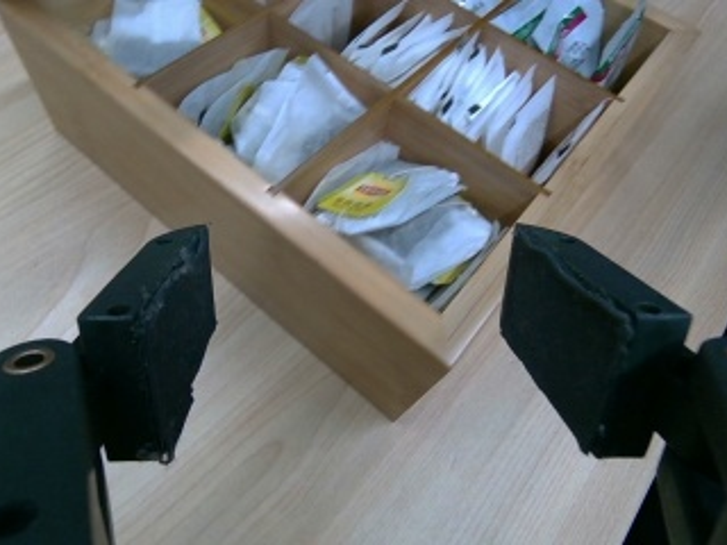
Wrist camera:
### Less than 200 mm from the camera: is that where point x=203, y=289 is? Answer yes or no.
Yes.

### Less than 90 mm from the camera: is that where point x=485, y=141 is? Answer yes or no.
No.

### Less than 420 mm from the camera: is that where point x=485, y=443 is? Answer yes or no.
Yes.

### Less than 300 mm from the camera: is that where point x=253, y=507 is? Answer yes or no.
Yes.

